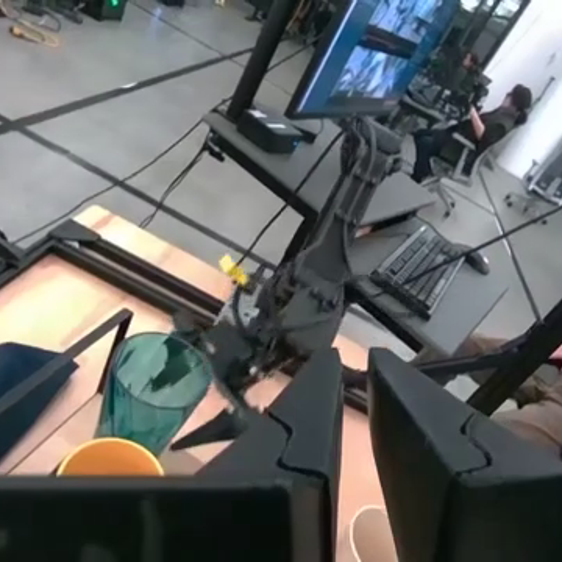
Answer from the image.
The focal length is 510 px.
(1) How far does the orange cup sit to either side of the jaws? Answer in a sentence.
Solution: To line the gripper up with the orange cup, it needs to move 182 millimeters left.
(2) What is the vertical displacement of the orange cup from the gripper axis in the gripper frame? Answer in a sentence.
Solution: The up/down offset of the orange cup from the tool axis, in the tool frame, is 228 millimeters down.
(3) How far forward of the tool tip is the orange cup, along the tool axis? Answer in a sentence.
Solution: The approach-axis offset between the TCP and the orange cup is 258 millimeters.
